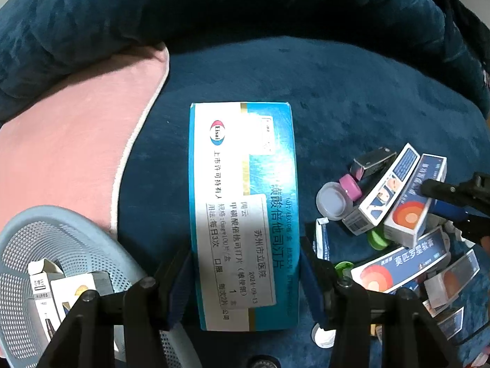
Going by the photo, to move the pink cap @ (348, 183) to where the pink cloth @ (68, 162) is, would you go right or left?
left
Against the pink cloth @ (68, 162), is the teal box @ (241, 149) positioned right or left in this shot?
right
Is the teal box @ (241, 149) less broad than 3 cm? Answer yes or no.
no
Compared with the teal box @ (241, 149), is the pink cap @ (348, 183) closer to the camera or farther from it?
farther
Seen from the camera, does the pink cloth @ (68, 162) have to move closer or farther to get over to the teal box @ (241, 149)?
closer
